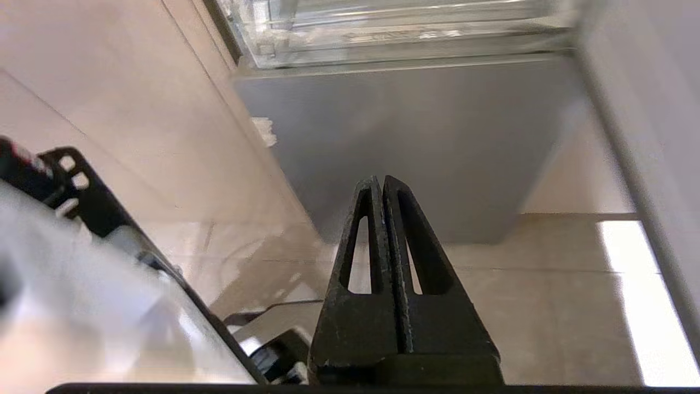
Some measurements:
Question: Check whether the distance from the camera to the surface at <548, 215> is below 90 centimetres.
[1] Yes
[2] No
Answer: 2

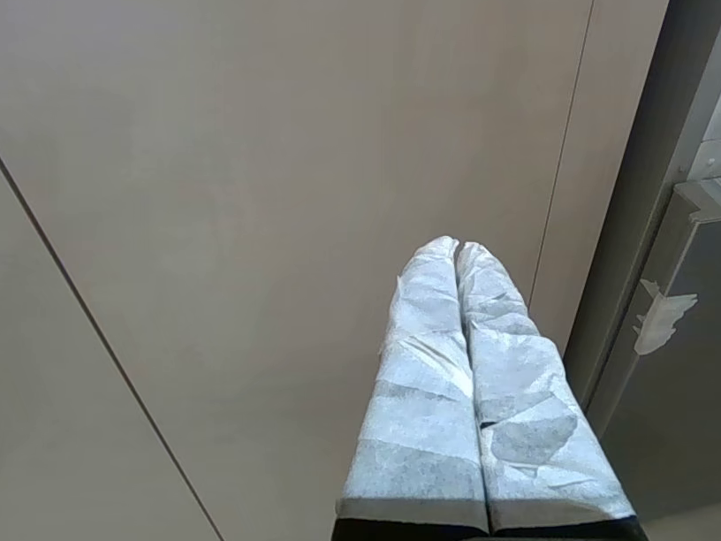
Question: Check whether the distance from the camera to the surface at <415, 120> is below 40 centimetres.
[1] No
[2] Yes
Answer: 1

